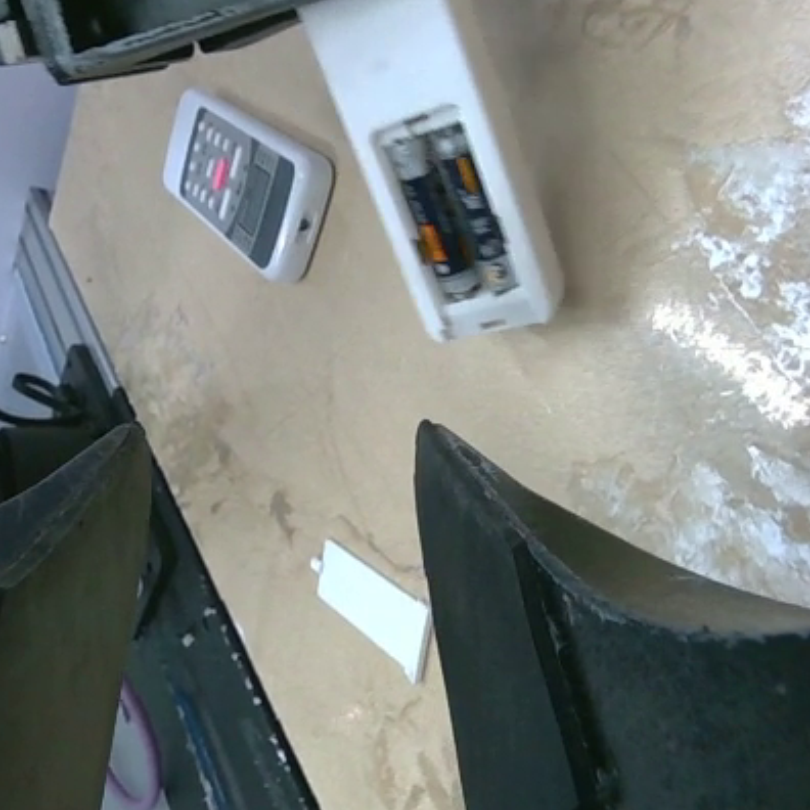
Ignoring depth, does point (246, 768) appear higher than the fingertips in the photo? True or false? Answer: False.
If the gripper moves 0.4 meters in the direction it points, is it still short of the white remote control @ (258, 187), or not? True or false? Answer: False.
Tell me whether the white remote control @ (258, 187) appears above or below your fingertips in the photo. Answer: Above.
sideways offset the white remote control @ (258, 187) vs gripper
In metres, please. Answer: Left 0.010 meters.
